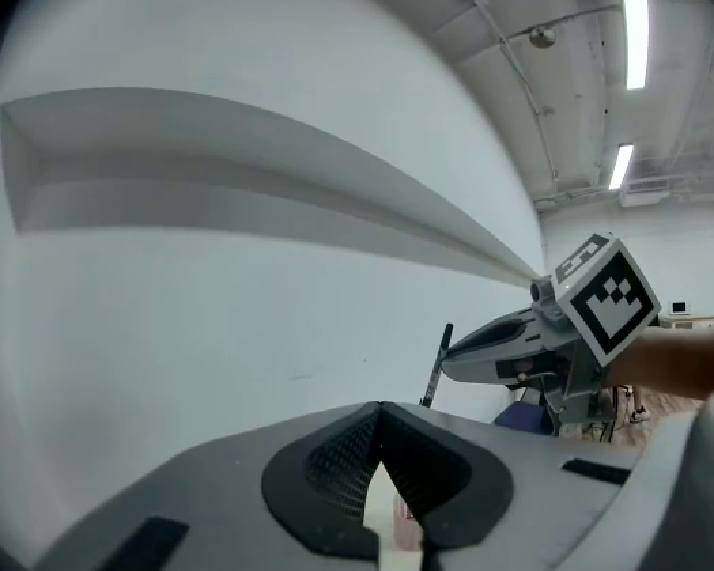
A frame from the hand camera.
What depth would a depth sensor at the camera report for the spot at <488, 124>? -> 1328 mm from the camera.
From this vantage point, how far off is the spot at <214, 375>? -> Somewhere near 309 mm.
Report the depth value at the spot at <463, 303>. -> Maybe 871 mm.
distance camera the spot at <388, 294> -> It's 585 mm away.
Say the depth of the spot at <537, 199>. -> 2828 mm from the camera.
Camera distance of the spot at <468, 258>? -> Depth: 965 mm.
